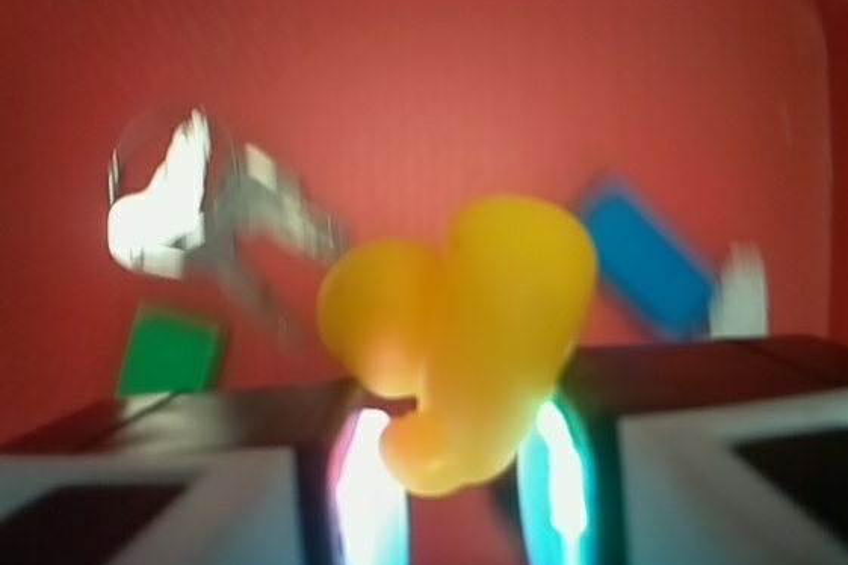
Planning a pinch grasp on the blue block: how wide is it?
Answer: 3.4 cm
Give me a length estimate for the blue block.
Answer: 7.2 cm
